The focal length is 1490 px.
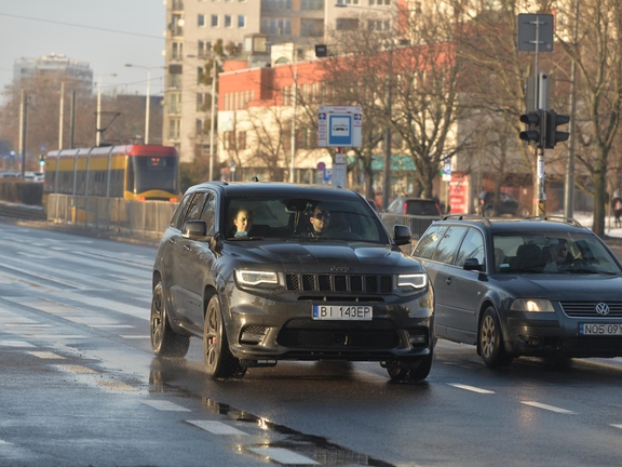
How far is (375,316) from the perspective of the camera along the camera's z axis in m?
11.5

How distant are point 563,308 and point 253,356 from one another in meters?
3.25

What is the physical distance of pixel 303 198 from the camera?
1296cm

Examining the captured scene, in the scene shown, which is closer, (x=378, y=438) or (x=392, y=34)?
(x=378, y=438)

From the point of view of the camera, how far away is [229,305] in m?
11.7

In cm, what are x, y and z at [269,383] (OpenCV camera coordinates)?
(-34, 121, 1197)

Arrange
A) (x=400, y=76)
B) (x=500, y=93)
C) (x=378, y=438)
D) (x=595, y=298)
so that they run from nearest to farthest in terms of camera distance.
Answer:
1. (x=378, y=438)
2. (x=595, y=298)
3. (x=500, y=93)
4. (x=400, y=76)

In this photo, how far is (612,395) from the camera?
464 inches

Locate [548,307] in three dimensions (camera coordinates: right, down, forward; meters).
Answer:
(2.13, 0.66, 13.34)

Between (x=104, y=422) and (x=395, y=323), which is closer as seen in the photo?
(x=104, y=422)

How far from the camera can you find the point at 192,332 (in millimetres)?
13002

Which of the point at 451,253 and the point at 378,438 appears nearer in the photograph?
the point at 378,438

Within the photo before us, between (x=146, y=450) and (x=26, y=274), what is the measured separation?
1958 cm

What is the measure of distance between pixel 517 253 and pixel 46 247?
27.2 m

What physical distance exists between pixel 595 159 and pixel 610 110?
7.18 ft

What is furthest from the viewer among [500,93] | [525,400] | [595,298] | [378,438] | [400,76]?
[400,76]

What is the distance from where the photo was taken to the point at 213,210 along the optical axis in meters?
13.2

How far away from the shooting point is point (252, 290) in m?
11.6

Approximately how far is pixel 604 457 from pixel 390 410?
222 cm

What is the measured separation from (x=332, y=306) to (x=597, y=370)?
3.56 meters

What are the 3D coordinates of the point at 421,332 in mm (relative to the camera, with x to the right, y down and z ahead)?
(877, 782, 11771)

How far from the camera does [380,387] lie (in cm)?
1186

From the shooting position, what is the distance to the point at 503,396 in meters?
11.5
